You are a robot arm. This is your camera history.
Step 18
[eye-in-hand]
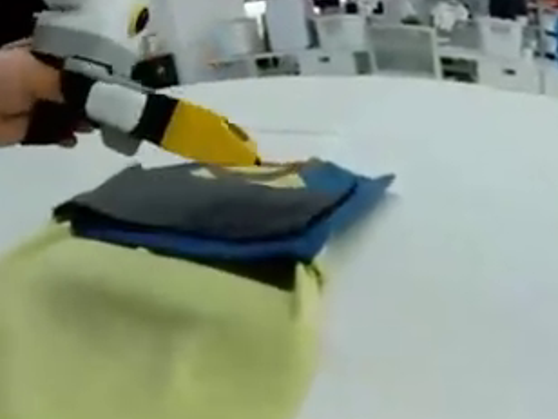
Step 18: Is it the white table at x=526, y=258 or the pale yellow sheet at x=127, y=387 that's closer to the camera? The pale yellow sheet
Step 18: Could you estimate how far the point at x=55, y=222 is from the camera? 14.1 inches
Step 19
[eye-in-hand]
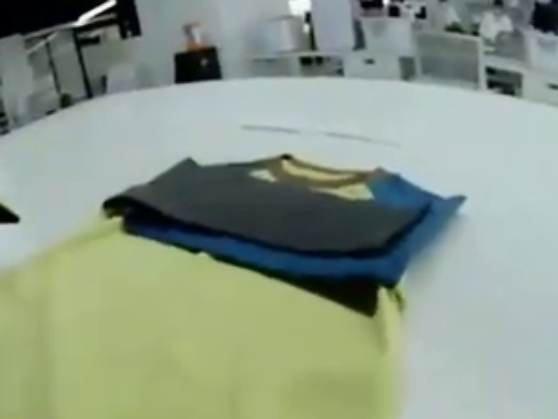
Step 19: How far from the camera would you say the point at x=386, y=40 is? 88.7 inches
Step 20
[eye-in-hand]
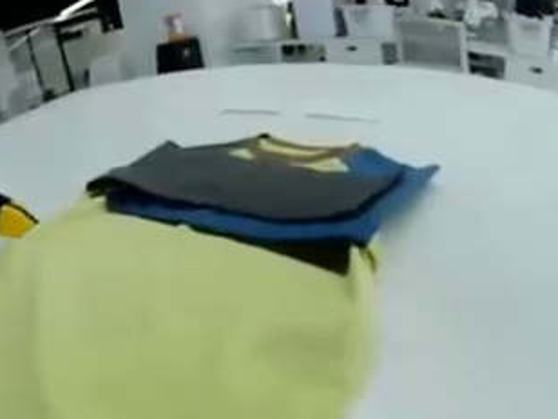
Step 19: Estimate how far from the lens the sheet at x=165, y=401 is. 6.4 inches
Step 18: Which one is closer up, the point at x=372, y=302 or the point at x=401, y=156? The point at x=372, y=302
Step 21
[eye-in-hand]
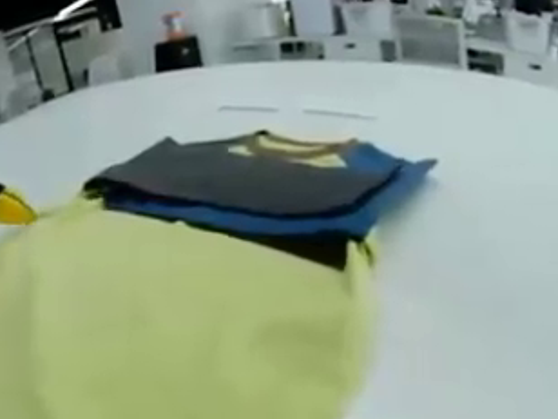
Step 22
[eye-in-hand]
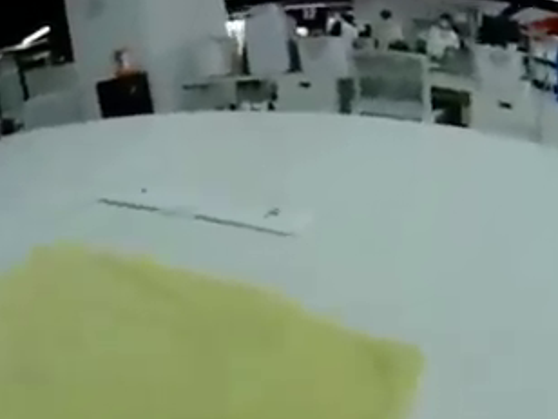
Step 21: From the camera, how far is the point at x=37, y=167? 20.9 inches
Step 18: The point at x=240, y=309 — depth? 8.4 inches
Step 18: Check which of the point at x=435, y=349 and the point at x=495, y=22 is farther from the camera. The point at x=495, y=22
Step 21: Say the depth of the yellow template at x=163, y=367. 6.5 inches
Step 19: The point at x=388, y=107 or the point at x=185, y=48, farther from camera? The point at x=185, y=48
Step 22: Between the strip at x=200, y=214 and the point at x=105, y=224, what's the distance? 4.4 inches
